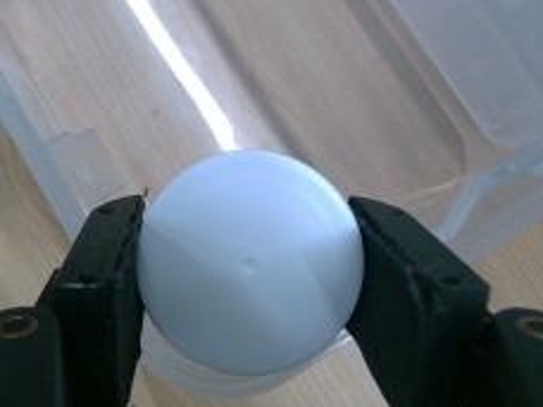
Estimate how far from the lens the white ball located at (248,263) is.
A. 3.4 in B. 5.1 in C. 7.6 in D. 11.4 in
A
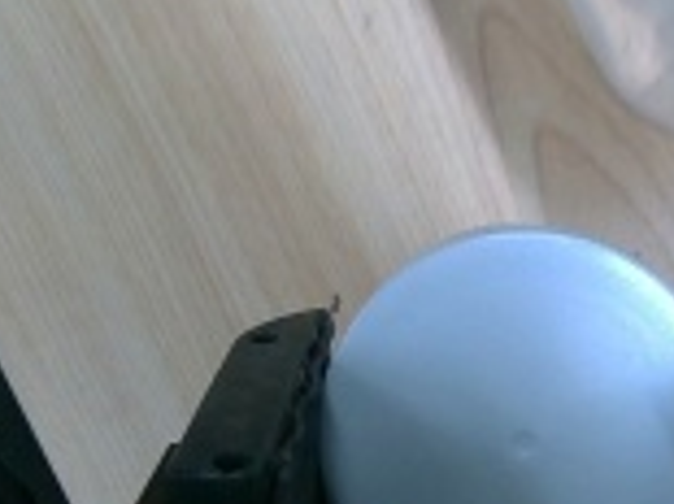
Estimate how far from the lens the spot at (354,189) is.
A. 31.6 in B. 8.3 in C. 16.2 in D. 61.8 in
B
